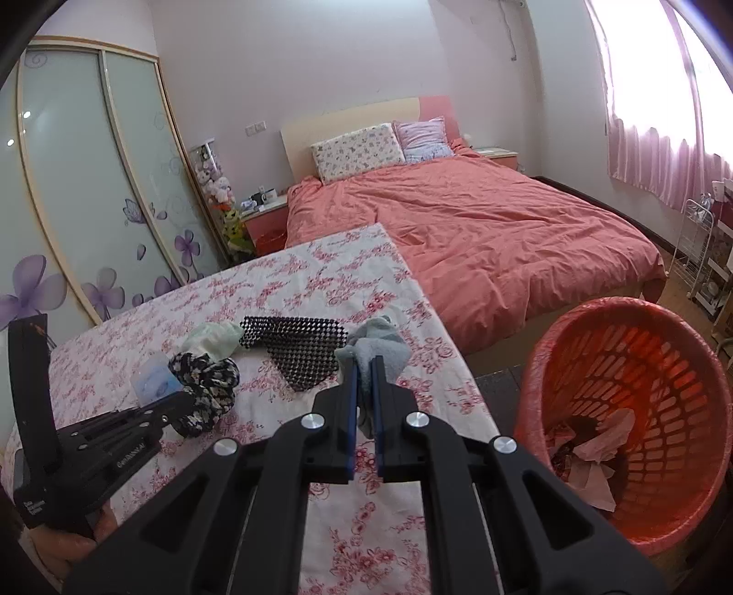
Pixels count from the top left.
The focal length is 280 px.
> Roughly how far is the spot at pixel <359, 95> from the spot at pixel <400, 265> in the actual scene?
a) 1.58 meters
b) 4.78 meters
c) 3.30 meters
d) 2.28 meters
d) 2.28 meters
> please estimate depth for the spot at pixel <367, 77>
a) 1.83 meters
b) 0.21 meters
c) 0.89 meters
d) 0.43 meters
a) 1.83 meters
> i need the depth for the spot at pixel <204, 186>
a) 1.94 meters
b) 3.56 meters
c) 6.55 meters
a) 1.94 meters
